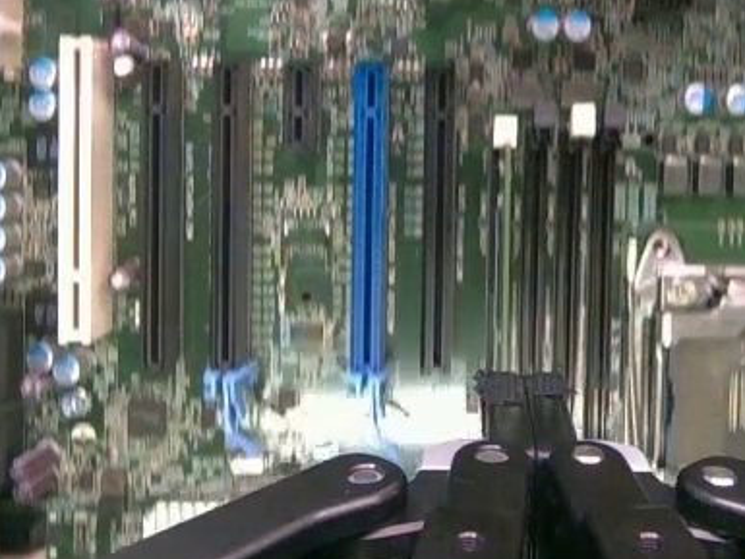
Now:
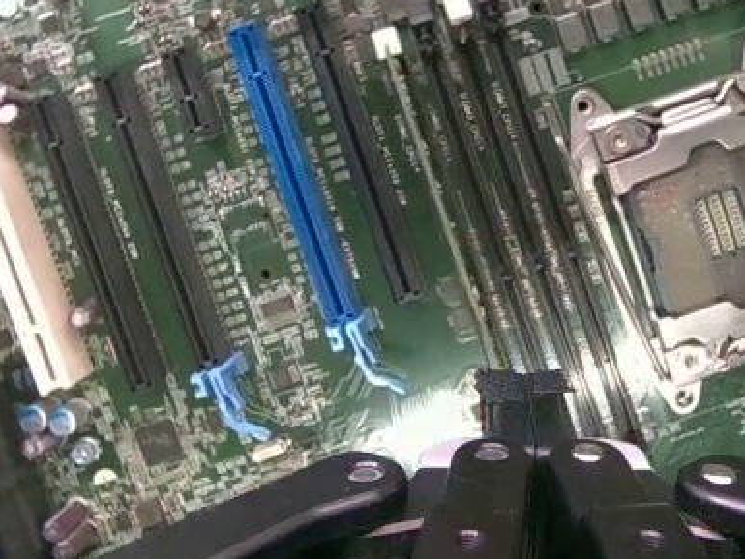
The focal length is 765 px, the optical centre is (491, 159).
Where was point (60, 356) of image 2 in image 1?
[90, 311]
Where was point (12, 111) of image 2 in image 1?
[129, 64]
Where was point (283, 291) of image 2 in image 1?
[317, 319]
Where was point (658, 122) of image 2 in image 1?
[724, 289]
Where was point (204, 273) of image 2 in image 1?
[248, 276]
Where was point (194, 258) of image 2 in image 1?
[245, 258]
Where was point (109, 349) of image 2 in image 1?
[134, 314]
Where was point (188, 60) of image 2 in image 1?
[310, 78]
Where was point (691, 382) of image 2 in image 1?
hidden
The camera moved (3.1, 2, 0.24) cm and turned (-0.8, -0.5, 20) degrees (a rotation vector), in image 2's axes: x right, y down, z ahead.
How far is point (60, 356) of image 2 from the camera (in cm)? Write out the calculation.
Same point in image 1: (90, 311)
Lens distortion: small
Corrected for the turn = (90, 311) rotated by (0.8, 0.5, -20) degrees = (173, 425)
Parallax in x = 173 - 60 = 113 px
Pixels from centre = 173 - 491 = -318 px
Depth = (focal length * move right - pixels from centre * move ahead) / parallax = (765 * 3.1 - (-318) * 0.24) / 113 = (2371.5 - (-76.32)) / 113 = 2447.82 / 113 = 21.7 cm
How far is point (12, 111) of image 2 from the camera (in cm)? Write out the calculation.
Same point in image 1: (129, 64)
Lens distortion: small
Corrected for the turn = (129, 64) rotated by (0.8, 0.5, -20) degrees = (124, 182)
Parallax in x = 124 - 12 = 112 px
Pixels from centre = 124 - 491 = -367 px
Depth = (focal length * move right - pixels from centre * move ahead) / parallax = (765 * 3.1 - (-367) * 0.24) / 112 = (2371.5 - (-88.08)) / 112 = 2459.58 / 112 = 22.0 cm
